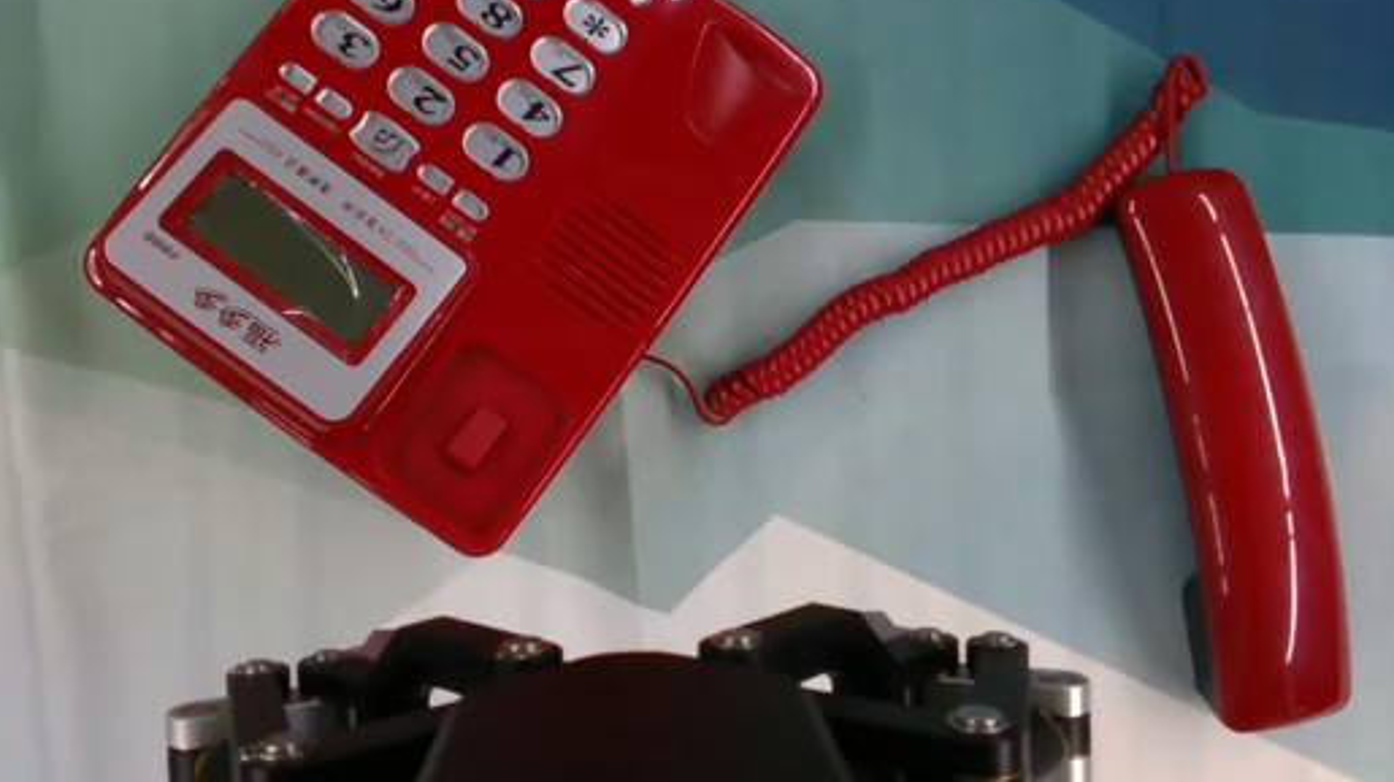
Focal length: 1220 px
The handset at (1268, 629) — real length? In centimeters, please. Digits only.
19.2

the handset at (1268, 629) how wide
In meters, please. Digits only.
0.046

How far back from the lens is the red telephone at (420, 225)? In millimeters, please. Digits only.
392

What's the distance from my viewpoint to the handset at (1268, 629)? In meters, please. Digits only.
0.415

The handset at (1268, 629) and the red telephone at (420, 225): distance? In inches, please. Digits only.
12.4

